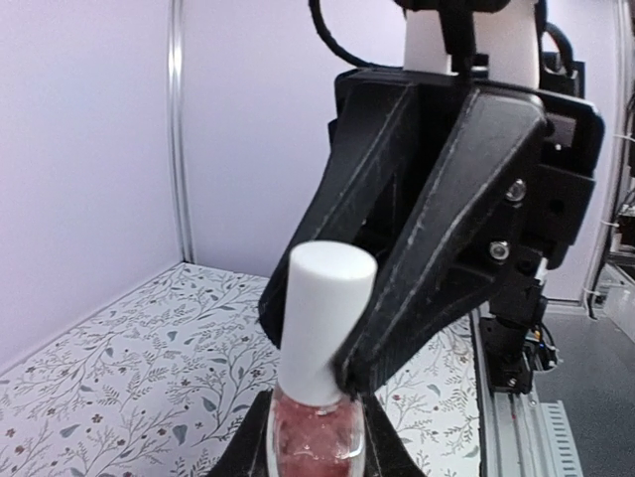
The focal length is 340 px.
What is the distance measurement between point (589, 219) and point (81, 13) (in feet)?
3.672

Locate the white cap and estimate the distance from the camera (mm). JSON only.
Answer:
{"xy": [325, 318], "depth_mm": 60}

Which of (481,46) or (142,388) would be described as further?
(142,388)

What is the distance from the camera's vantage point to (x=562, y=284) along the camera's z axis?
0.610m

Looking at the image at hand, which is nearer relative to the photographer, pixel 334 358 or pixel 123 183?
pixel 334 358

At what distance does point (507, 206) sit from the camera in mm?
84

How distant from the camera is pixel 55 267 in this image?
51.1 cm

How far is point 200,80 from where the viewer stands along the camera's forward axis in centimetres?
74.2

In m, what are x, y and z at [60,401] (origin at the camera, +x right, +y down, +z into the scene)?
(-0.368, 0.243, 0.352)

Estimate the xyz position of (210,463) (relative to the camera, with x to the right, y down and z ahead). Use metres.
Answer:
(-0.117, 0.259, 0.310)

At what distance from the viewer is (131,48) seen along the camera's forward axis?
607 mm

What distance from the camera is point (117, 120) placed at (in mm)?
620

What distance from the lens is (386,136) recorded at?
0.268ft

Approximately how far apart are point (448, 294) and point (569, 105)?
0.225 feet

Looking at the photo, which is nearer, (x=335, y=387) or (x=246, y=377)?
(x=335, y=387)

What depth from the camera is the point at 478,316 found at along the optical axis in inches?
23.67

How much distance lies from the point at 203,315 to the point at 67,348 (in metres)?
0.274

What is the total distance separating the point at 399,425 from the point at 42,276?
0.641 m
